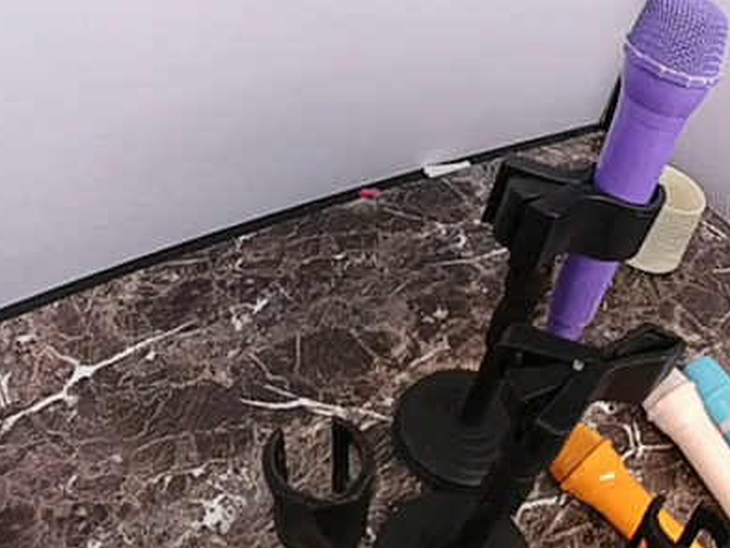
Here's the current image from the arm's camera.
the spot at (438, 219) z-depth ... 660 millimetres.
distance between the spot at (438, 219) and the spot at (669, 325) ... 261 millimetres.
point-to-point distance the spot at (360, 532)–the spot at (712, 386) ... 407 millimetres.
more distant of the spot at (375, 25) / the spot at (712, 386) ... The spot at (375, 25).
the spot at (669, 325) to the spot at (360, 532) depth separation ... 383 millimetres.
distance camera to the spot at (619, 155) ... 299 millimetres.
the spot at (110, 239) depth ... 559 millimetres.
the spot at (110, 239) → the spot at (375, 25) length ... 314 millimetres.
